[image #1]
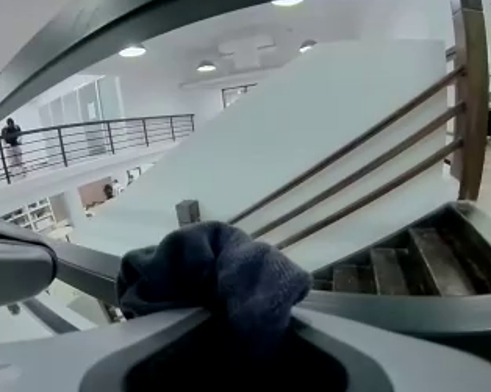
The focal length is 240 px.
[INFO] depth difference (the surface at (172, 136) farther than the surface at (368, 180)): 6.10 meters
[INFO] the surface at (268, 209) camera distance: 1.70 meters
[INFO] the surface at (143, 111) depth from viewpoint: 6.32 meters
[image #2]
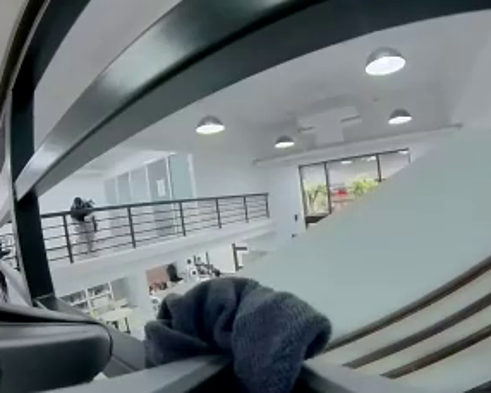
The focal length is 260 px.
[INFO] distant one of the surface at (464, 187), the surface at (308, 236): the surface at (308, 236)
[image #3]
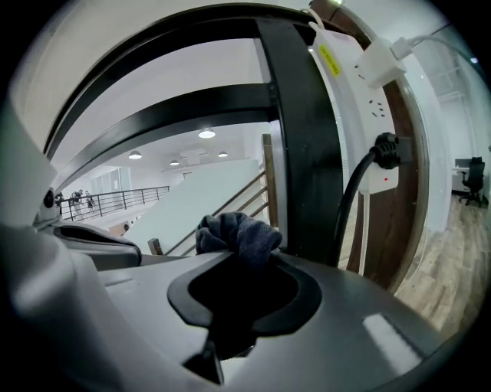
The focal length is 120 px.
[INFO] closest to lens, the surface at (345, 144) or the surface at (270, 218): the surface at (270, 218)
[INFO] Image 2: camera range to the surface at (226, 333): 0.10 meters
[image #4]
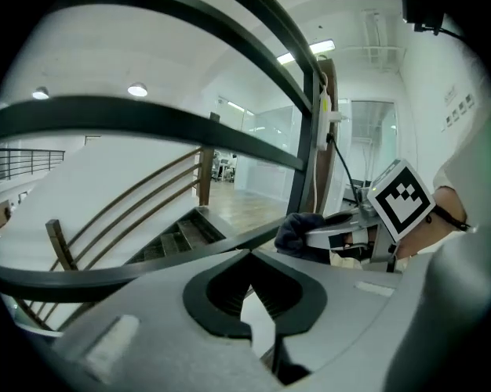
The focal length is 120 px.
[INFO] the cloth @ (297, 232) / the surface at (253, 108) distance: 3.81 meters
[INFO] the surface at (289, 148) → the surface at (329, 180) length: 2.34 meters
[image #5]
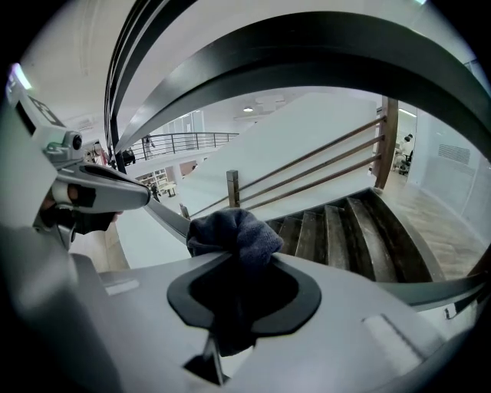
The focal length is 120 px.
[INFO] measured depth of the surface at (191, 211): 3.20 meters
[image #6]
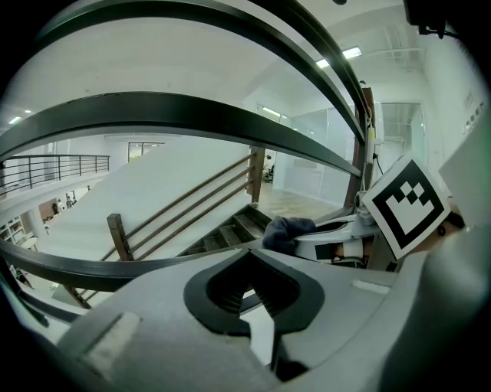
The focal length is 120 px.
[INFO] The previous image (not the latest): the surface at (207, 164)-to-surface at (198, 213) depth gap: 0.78 meters
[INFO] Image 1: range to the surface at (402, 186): 1.29 meters
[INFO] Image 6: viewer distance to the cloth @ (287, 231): 0.17 meters
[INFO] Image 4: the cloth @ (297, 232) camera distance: 0.17 meters
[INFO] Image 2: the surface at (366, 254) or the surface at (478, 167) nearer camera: the surface at (478, 167)
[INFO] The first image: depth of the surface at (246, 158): 1.66 meters
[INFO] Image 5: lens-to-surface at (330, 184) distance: 1.20 meters
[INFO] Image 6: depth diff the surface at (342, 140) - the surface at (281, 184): -1.58 meters
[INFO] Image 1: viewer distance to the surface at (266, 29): 5.35 meters
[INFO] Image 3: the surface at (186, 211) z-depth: 1.55 meters
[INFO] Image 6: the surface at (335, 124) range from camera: 2.09 meters
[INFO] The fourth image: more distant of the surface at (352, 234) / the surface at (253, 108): the surface at (253, 108)
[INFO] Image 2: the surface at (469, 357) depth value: 0.97 meters
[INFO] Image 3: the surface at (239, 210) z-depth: 1.52 meters
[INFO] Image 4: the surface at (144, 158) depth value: 1.04 meters
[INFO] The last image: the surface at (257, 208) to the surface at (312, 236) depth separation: 1.45 meters
